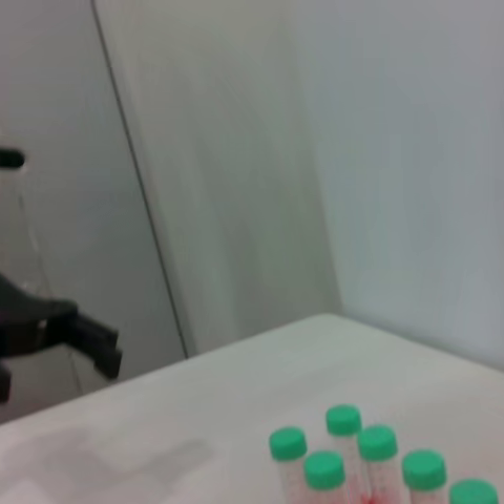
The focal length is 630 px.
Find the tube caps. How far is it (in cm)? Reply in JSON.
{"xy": [361, 450], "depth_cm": 38.6}
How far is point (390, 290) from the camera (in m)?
0.783
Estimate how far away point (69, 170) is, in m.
1.737
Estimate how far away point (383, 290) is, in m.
0.793
